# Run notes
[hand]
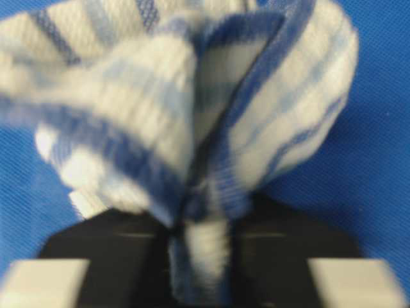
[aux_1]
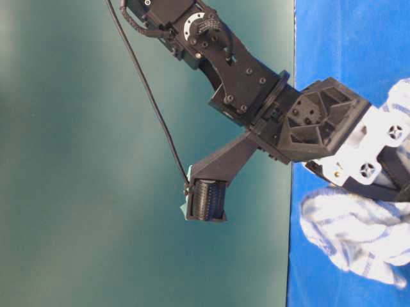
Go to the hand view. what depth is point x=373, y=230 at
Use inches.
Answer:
6.2
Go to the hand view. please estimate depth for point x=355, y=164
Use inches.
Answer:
6.1
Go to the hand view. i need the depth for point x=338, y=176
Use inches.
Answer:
6.1
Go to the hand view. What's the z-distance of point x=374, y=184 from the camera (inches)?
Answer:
6.1
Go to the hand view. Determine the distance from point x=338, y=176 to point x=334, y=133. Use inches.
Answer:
0.6
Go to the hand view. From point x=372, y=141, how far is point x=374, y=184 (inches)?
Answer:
0.6
